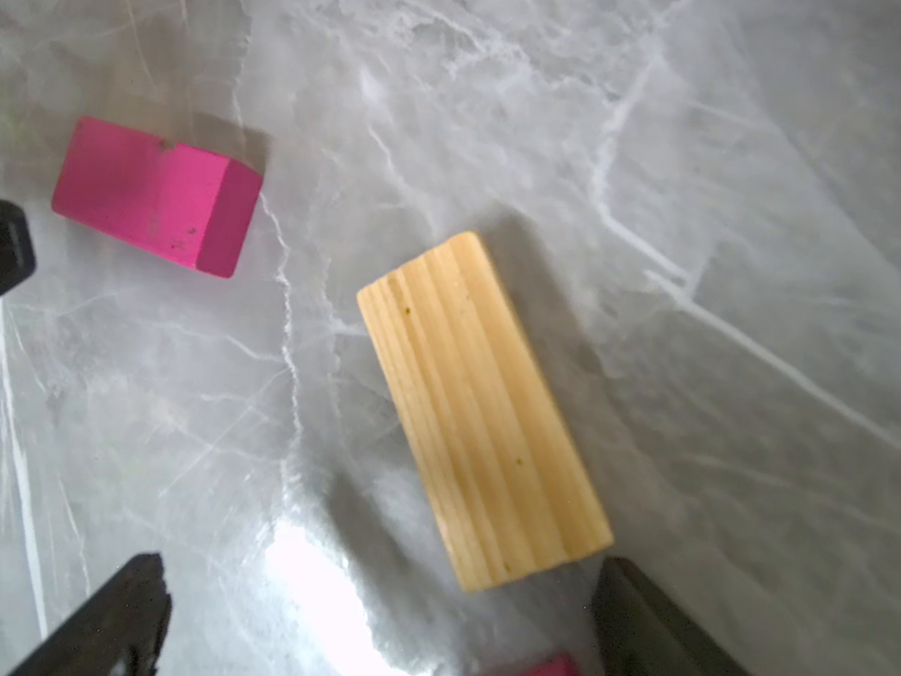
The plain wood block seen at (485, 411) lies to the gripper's right.
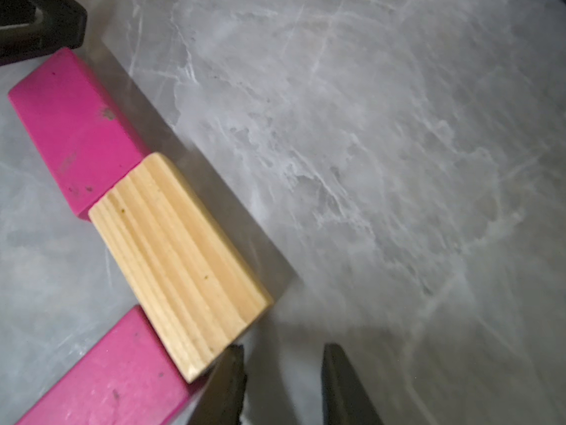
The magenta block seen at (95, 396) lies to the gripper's left.
